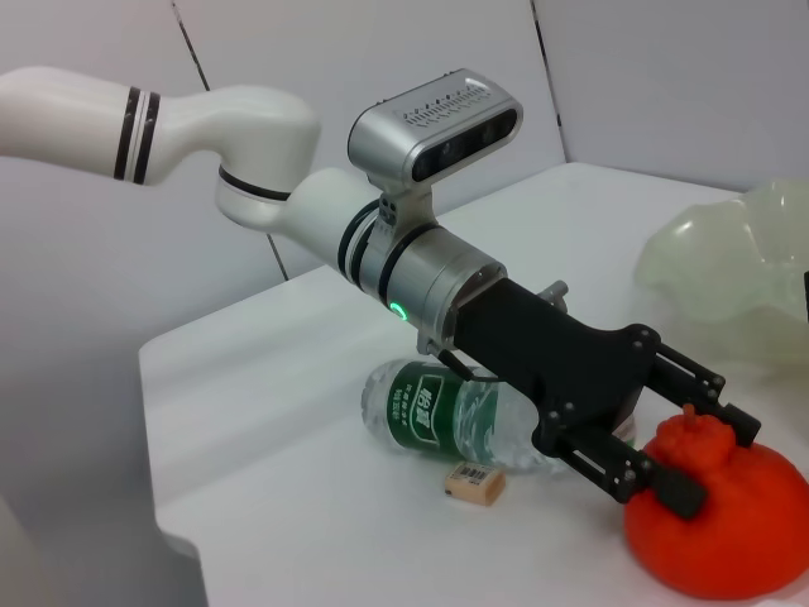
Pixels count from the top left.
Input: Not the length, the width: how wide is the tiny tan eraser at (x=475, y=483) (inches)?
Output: It measures about 0.9in.
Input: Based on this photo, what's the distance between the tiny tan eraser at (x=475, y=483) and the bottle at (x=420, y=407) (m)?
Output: Around 0.059m, point to point.
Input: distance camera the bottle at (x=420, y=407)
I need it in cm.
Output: It's roughly 47.8cm from the lens.
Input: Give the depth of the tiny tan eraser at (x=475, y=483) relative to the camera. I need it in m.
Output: Approximately 0.452m.
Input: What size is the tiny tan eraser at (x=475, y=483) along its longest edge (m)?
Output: Estimated 0.034m.
